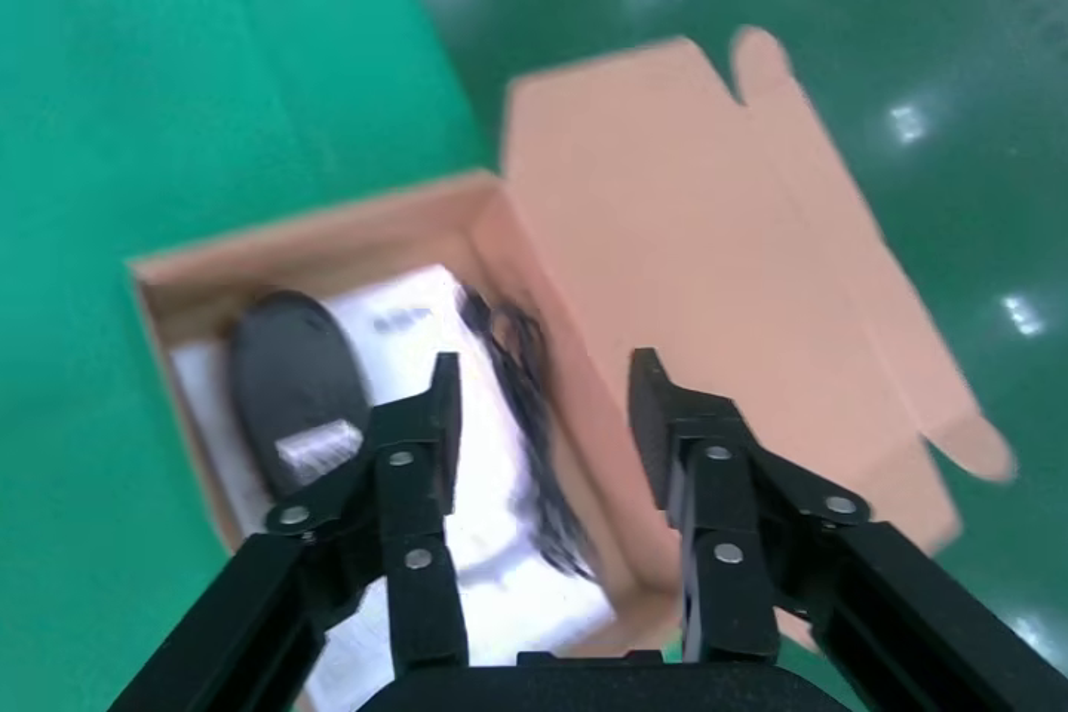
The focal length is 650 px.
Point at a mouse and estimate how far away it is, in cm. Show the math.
Location: (298, 386)
Opposite edges: (236, 415), (356, 359)
Size in the image = √((356 − 236)² + (415 − 359)²) = 132 px
Physical size ≈ 5.7 cm
Depth = focal length × physical size ÷ size in the image = 650 × 5.7 ÷ 132 = 28.1 cm
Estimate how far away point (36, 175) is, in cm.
31.0
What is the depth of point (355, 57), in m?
0.393
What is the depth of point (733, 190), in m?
0.373
